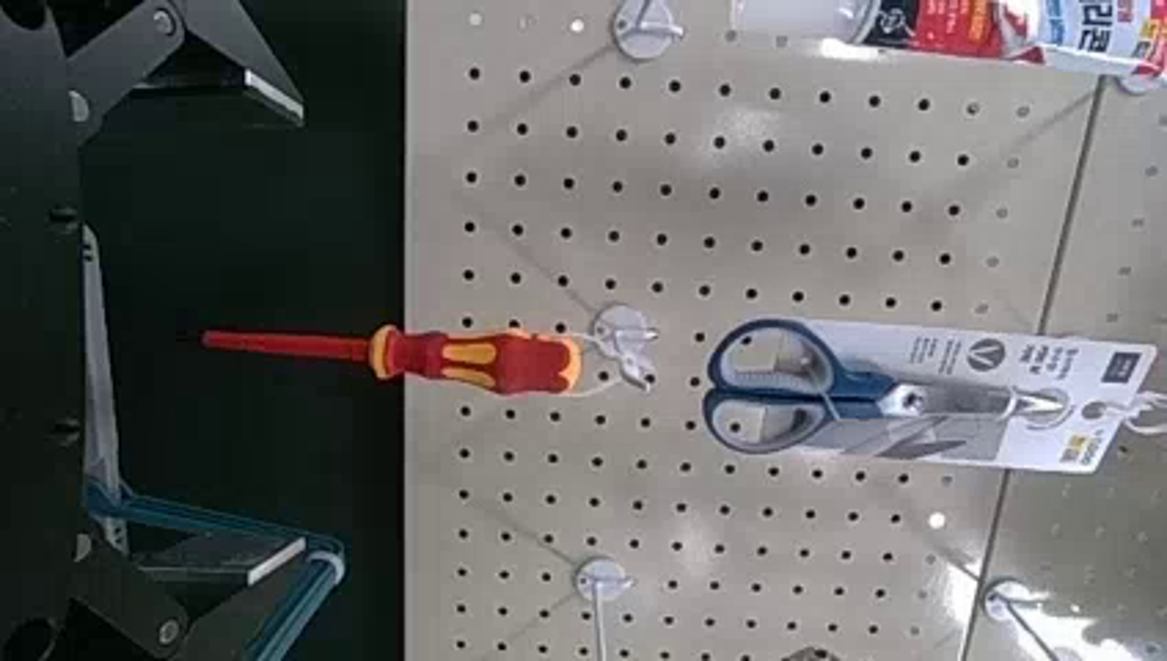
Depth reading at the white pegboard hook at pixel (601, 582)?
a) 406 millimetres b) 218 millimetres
a

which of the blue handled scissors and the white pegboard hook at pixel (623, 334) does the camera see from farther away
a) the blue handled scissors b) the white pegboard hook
b

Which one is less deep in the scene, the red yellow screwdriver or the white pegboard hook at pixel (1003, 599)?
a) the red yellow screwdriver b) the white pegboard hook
a

